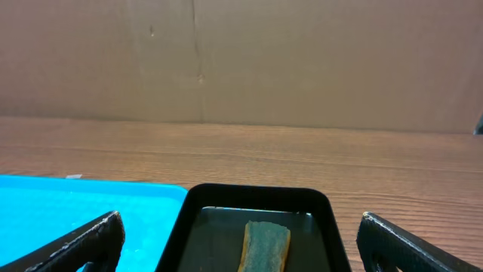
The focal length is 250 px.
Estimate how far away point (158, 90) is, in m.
0.629
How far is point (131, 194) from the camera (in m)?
0.389
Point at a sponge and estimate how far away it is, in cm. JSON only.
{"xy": [267, 235], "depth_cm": 28.3}
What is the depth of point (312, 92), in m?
0.594
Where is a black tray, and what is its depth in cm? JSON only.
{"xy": [220, 207], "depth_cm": 35.9}
